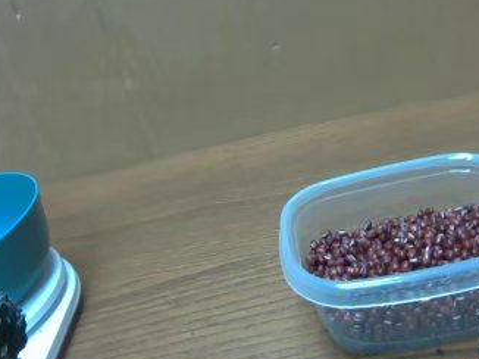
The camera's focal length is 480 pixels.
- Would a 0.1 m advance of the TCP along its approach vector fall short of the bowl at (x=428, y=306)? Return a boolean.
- True
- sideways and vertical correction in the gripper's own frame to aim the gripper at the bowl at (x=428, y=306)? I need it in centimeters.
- 9.2 cm to the right and 11.6 cm down
